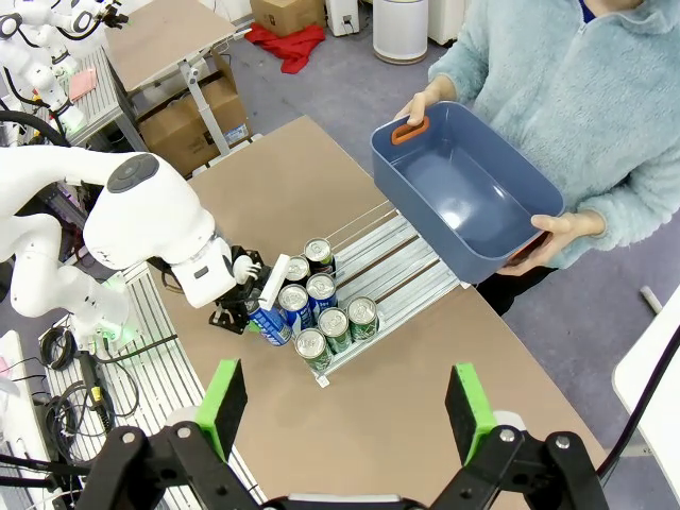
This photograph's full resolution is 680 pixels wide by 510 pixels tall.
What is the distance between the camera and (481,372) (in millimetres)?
708

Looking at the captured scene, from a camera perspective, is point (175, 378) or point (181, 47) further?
point (181, 47)

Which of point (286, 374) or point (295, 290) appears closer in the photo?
point (295, 290)

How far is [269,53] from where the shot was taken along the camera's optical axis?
2.708 meters

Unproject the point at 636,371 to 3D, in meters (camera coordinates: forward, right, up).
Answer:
(0.658, 0.682, -0.244)

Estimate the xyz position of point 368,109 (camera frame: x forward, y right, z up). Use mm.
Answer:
(2287, 186, 980)

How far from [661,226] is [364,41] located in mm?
2509

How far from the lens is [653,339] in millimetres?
681

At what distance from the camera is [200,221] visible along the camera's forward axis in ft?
1.490

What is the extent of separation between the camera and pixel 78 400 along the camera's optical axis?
34.80 inches

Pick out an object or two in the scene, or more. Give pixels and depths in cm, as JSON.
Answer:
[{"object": "table", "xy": [425, 425], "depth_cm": 67.5}, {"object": "person", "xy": [574, 96], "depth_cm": 45.9}, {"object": "dark blue bin", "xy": [464, 190], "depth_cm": 63.7}]

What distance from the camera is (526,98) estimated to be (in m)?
0.546

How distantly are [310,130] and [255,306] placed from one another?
0.635 meters

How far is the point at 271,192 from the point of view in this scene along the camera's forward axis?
3.138 feet

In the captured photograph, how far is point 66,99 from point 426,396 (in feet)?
6.192

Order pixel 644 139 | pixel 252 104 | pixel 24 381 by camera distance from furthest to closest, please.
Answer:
pixel 252 104 → pixel 24 381 → pixel 644 139

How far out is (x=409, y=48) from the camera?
7.619ft

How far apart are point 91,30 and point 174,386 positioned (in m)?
1.631
